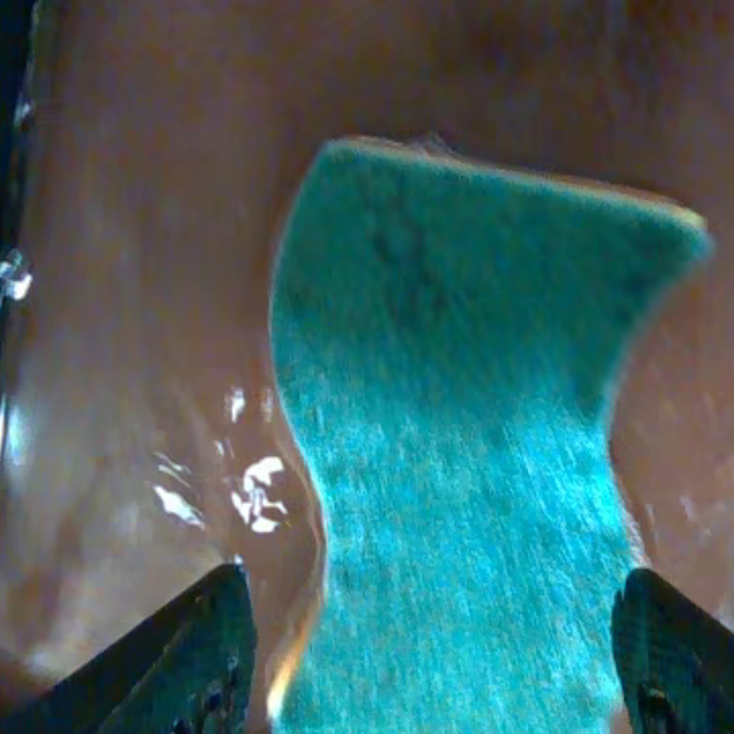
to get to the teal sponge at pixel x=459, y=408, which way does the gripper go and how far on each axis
right: 0.6 centimetres; up: 0.4 centimetres; forward: 4.9 centimetres
